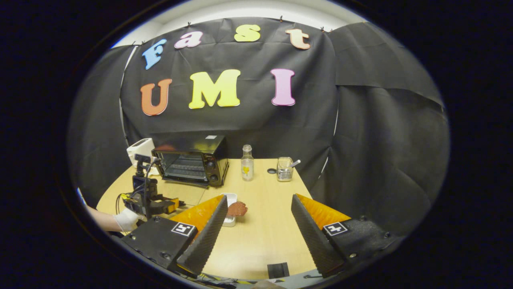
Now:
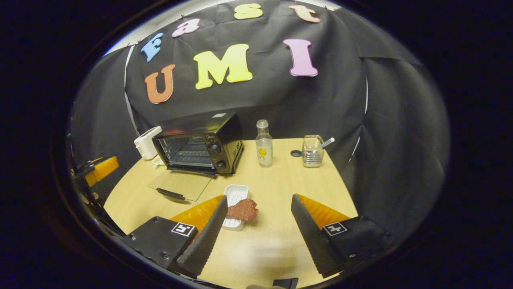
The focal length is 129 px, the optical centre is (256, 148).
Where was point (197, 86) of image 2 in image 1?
[190, 106]
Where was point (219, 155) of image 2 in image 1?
[213, 170]
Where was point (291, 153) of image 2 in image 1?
[268, 170]
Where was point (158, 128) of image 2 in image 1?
[150, 140]
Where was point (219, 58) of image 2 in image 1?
[213, 81]
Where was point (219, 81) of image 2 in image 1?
[211, 104]
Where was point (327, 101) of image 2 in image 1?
[300, 127]
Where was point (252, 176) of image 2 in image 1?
[237, 187]
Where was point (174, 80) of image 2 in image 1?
[169, 96]
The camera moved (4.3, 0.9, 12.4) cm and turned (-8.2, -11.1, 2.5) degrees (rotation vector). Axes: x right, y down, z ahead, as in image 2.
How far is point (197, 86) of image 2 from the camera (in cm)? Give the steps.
Match in image 1: (190, 106)
Lens distortion: too large to triangulate
Depth by eye ≈ 63.4 cm
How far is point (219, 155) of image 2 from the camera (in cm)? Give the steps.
Match in image 1: (213, 170)
Lens distortion: too large to triangulate
Depth by eye ≈ 38.5 cm
